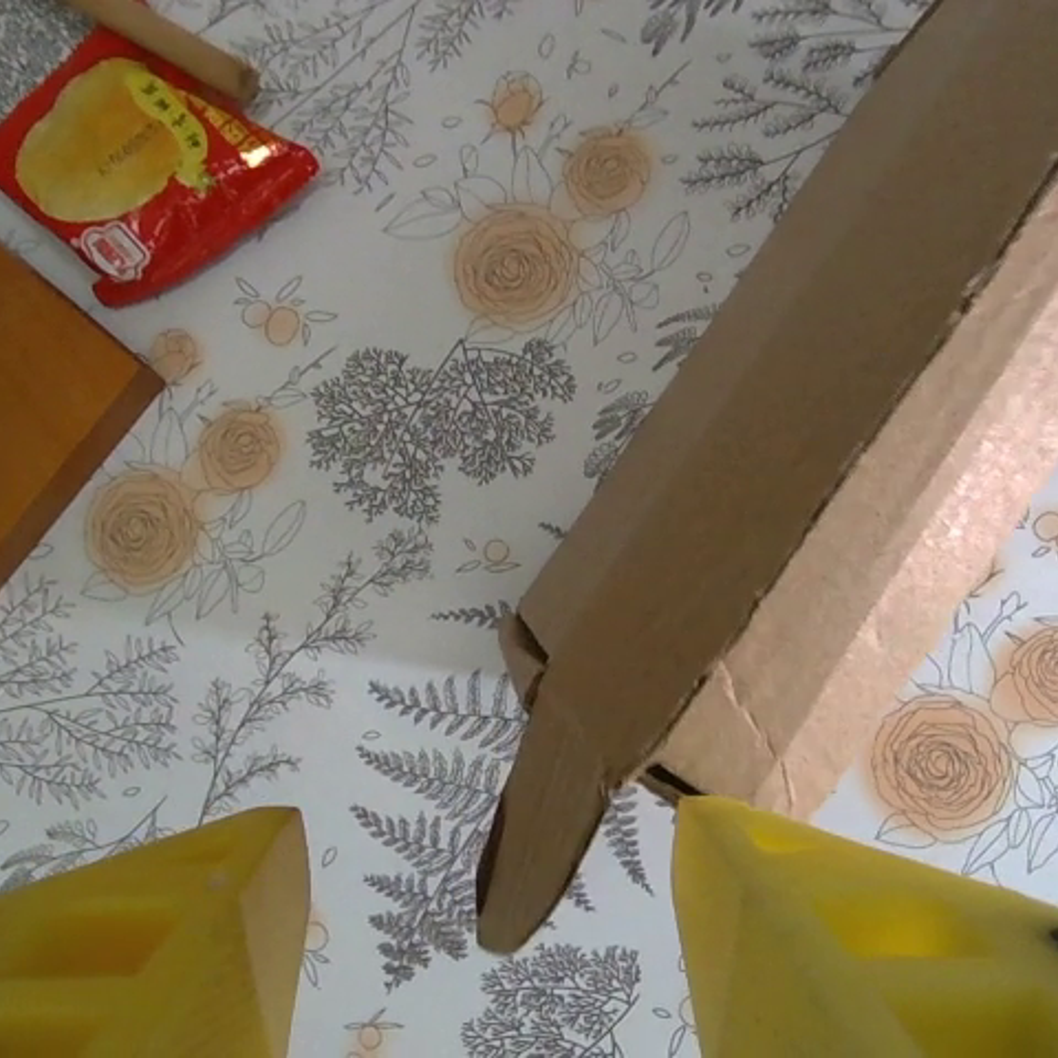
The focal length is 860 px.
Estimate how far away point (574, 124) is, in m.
0.275
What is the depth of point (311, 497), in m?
0.273
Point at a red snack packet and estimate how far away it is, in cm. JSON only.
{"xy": [146, 175], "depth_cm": 26.8}
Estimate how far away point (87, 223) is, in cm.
26.7
